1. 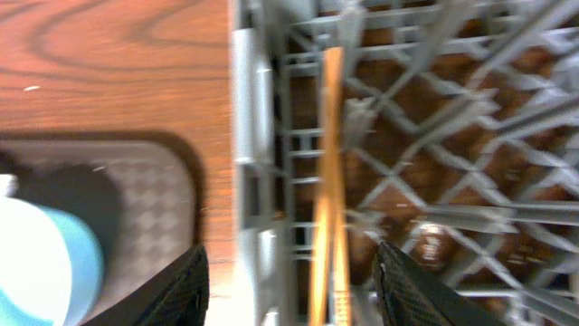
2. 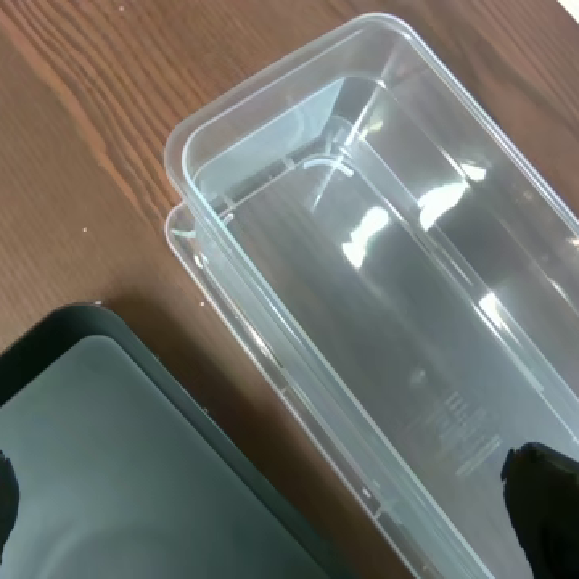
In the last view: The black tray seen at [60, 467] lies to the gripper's left.
